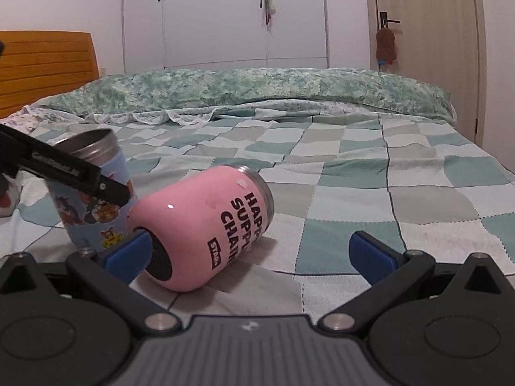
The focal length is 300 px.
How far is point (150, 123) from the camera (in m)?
0.97
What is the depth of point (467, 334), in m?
0.04
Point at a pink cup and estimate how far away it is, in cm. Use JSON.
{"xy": [206, 226], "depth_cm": 20.7}
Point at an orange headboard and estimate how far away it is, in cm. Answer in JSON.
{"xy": [27, 63], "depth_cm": 140.4}
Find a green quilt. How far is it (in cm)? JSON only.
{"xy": [250, 88], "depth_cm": 101.5}
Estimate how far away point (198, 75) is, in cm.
121.3
